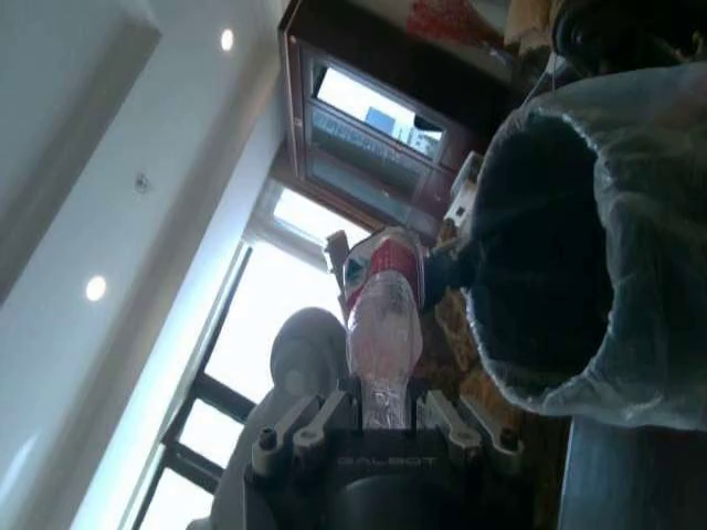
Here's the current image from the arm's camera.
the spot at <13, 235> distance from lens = 1.66 meters
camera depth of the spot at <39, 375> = 1.92 meters
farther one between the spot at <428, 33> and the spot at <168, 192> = the spot at <168, 192>
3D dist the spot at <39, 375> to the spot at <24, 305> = 0.39 meters
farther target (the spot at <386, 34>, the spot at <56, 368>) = the spot at <386, 34>
